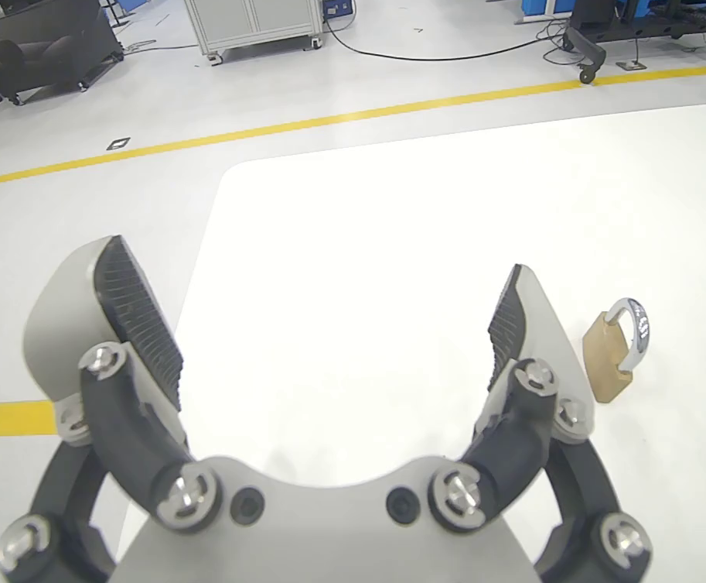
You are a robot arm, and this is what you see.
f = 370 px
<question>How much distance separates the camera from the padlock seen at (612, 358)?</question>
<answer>216 mm</answer>
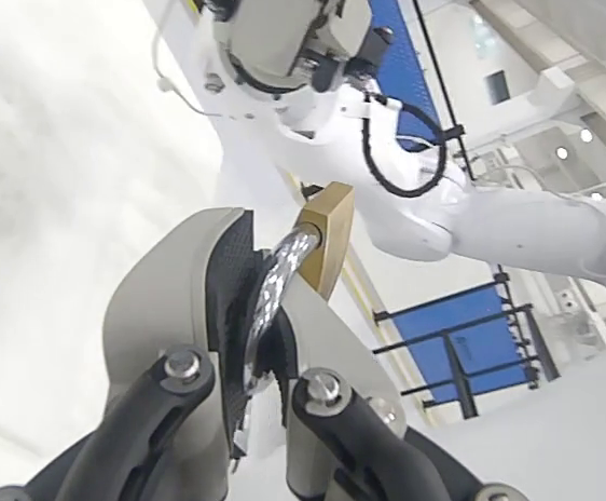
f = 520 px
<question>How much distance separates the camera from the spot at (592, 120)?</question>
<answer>6901 mm</answer>
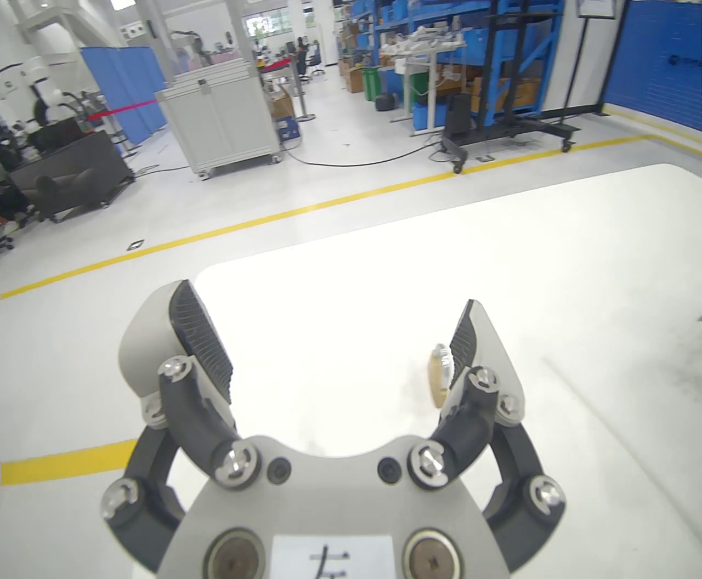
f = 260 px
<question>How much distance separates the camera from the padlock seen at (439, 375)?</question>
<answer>238 mm</answer>
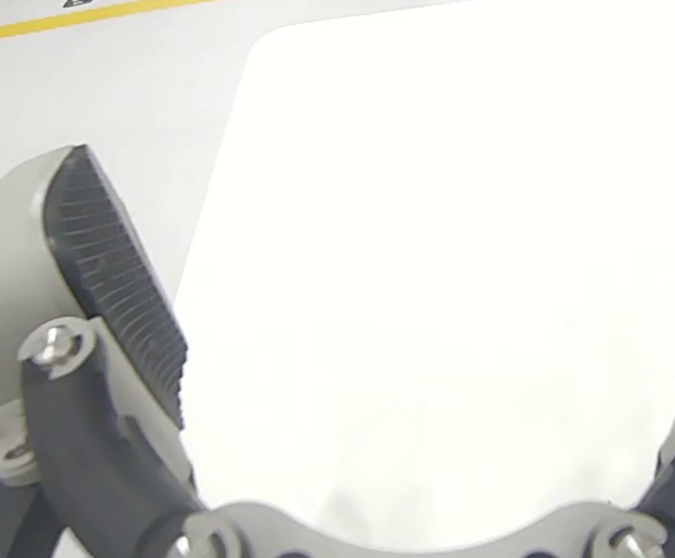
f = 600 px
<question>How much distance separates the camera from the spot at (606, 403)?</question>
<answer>233 mm</answer>
